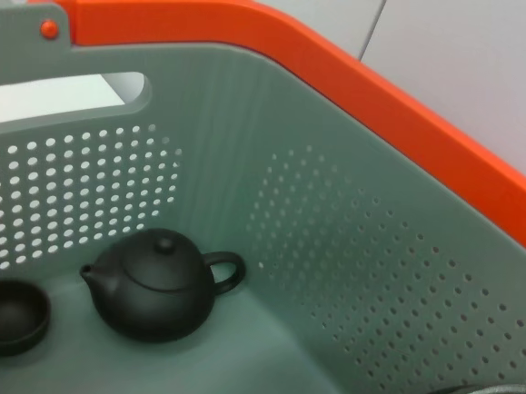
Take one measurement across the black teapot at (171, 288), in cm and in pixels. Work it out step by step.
Physical span ≈ 7.3 cm
Opposite edges: (132, 235), (199, 325)
Span in the image = sqrt((199 - 132)^2 + (325 - 235)^2) = 112 px
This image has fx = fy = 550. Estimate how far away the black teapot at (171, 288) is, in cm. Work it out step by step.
Distance = focal length * physical span / span in the image = 550 * 7.3 / 112 = 35.8 cm
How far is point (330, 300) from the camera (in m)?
0.350
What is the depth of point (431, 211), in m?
0.281
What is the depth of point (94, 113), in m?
0.303
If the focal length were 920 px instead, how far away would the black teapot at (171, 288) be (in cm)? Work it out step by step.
Distance = focal length * physical span / span in the image = 920 * 7.3 / 112 = 60.0 cm
